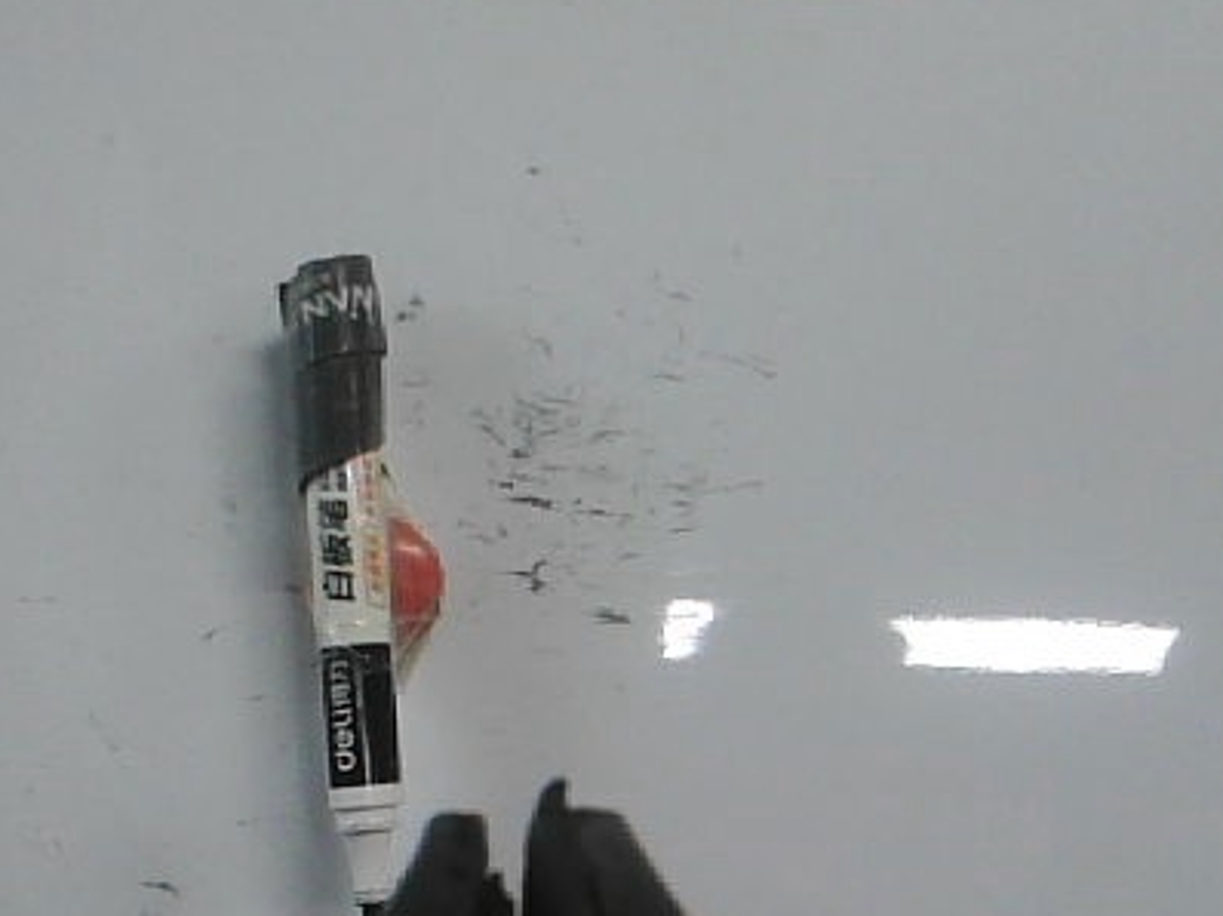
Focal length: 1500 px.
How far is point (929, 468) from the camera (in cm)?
33.0
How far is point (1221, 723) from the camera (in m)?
0.33
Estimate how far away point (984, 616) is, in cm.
32.9
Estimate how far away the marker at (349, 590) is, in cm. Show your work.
Physical size ≈ 1.7 cm
Opposite edges: (308, 594), (391, 586)
Size in the image = √((391 − 308)² + (594 − 586)²) = 83 px
Depth = focal length × physical size / size in the image = 1500 × 1.7 / 83 = 30.7 cm
